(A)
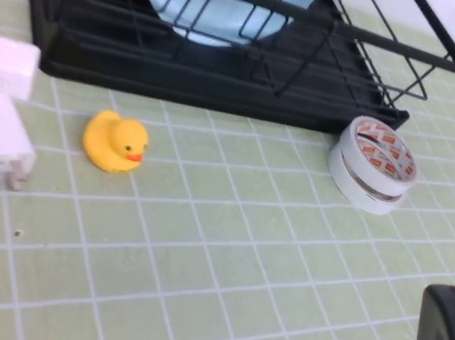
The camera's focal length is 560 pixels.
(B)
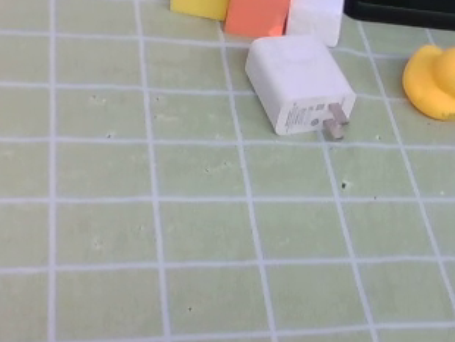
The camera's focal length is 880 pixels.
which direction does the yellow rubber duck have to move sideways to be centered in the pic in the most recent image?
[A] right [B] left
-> [B]
